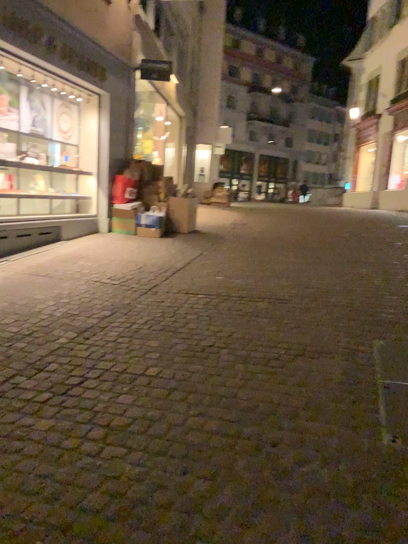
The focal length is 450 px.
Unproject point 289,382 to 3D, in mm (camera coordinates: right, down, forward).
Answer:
(496, 673, 2613)

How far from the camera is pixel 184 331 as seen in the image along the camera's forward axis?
3.43 meters

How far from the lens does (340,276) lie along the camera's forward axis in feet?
16.0

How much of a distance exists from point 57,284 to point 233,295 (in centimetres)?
176

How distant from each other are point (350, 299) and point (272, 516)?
2751 millimetres

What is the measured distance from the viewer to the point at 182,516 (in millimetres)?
1640

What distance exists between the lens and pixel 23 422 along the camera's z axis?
89.6 inches

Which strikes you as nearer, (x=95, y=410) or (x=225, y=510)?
(x=225, y=510)

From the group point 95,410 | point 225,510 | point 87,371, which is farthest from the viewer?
point 87,371

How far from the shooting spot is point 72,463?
196cm

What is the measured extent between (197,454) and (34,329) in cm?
197

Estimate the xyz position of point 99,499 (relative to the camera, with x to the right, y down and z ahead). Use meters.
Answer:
(-0.40, 0.90, 1.74)

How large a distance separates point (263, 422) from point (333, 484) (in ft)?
1.63

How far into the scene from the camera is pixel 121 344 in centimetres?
321

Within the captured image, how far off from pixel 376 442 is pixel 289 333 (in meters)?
1.34

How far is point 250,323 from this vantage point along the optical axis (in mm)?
3584

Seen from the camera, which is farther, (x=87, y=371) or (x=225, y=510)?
(x=87, y=371)

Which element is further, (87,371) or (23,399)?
(87,371)

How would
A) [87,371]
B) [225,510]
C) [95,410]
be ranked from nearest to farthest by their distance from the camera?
[225,510]
[95,410]
[87,371]

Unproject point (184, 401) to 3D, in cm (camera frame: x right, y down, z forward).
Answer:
(-10, 73, 244)

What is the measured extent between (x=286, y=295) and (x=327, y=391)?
182 cm

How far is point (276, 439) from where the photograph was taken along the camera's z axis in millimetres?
2088

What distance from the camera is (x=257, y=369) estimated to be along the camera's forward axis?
2.79 m
